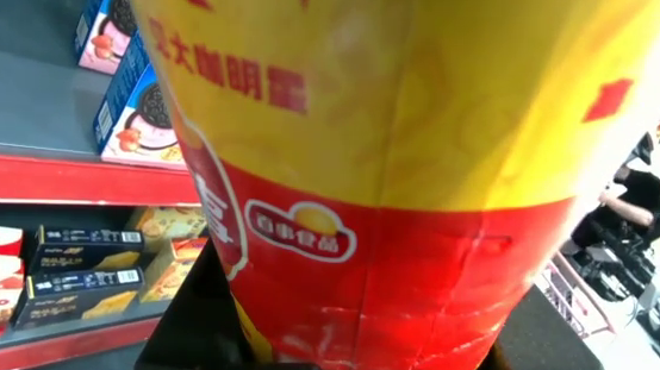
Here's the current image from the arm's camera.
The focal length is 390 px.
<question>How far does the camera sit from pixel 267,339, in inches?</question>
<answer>2.8 inches</answer>
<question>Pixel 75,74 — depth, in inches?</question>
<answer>14.9 inches</answer>
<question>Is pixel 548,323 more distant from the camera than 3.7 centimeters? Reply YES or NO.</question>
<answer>YES</answer>
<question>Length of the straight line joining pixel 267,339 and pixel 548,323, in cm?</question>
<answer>5.8 centimeters</answer>
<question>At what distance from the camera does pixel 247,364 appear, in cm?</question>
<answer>7.0 centimeters</answer>
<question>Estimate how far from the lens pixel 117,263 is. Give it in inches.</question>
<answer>25.4 inches</answer>
